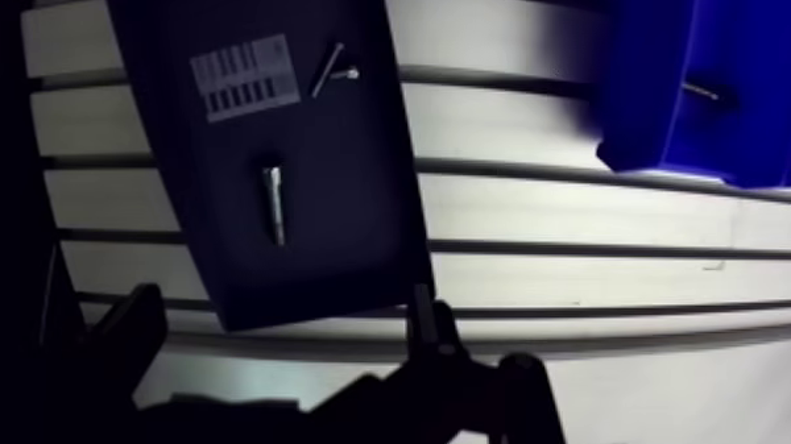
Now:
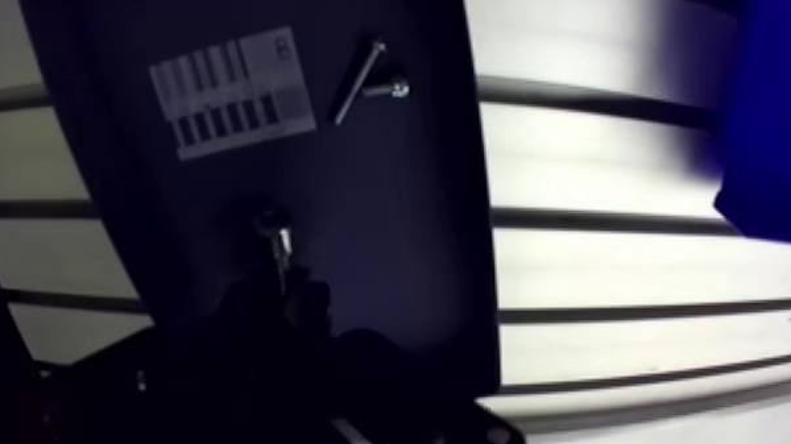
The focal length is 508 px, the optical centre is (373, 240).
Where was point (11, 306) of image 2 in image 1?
[62, 243]
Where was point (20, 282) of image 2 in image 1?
[74, 222]
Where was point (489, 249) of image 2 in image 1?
[416, 187]
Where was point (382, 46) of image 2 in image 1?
[342, 46]
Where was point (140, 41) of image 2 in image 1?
[184, 41]
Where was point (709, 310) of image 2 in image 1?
[621, 253]
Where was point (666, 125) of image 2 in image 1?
[556, 97]
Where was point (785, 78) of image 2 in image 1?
[636, 54]
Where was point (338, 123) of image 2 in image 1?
[314, 97]
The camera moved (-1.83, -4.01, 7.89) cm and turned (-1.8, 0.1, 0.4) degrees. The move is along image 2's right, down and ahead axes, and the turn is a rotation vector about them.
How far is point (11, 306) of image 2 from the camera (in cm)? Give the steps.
In image 1: (62, 243)
Lens distortion: too large to triangulate
Depth ≈ 21.2 cm
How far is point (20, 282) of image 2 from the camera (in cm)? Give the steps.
In image 1: (74, 222)
Lens distortion: too large to triangulate
Depth ≈ 20.3 cm
